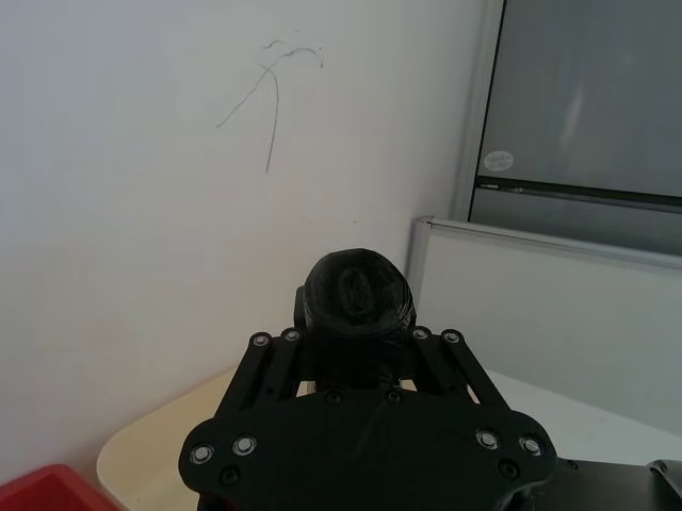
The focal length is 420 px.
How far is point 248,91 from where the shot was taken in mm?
403

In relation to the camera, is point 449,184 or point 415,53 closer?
point 415,53

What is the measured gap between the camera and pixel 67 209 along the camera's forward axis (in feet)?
1.005

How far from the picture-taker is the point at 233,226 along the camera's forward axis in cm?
44.9

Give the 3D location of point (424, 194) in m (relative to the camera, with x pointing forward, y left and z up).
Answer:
(0.889, -0.179, 0.133)

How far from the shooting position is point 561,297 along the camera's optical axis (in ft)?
2.544

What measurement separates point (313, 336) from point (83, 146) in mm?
252

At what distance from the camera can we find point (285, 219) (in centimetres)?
51.2

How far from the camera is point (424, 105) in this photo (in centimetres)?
76.8

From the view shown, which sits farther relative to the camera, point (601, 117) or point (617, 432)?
point (601, 117)

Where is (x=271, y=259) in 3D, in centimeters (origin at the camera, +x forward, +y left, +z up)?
(51.7, 8.5, -0.2)

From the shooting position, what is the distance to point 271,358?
15.1cm

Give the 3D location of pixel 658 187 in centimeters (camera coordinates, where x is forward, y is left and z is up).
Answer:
(89.9, -68.9, 15.0)

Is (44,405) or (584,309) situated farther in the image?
(584,309)

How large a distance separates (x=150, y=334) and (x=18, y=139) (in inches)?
8.19

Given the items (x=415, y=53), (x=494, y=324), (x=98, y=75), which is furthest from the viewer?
(x=494, y=324)

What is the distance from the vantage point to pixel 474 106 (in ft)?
3.260

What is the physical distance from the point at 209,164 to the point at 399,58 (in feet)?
1.289

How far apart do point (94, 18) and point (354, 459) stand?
1.058 ft

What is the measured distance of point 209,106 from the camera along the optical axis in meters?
0.373

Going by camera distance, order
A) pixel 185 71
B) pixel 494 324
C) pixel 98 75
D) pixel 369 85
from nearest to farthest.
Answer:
pixel 98 75, pixel 185 71, pixel 369 85, pixel 494 324

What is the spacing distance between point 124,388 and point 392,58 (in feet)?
1.818

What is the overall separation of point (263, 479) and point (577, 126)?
1.078 metres
